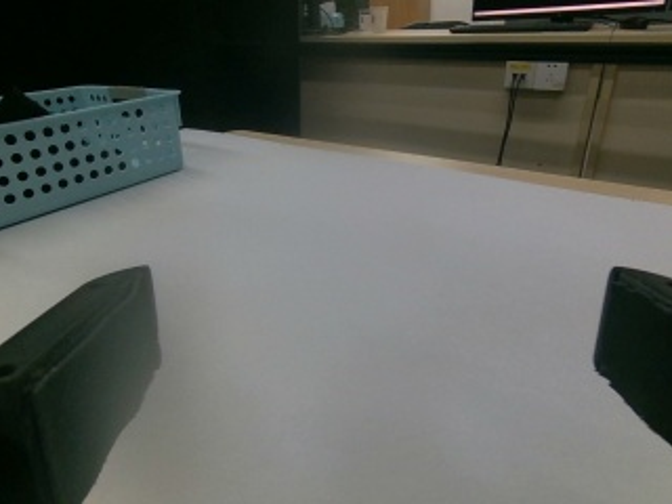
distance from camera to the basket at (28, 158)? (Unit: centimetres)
Depth: 38.1 cm.
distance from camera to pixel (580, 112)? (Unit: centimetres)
Pixel (580, 112) sits about 133.5 cm away.
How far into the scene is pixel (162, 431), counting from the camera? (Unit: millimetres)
Roughly 192 mm from the viewpoint.
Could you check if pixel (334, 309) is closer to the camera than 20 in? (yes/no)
Yes.
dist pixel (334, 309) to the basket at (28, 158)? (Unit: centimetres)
They're about 30.5 cm apart.
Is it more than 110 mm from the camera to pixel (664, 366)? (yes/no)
No.
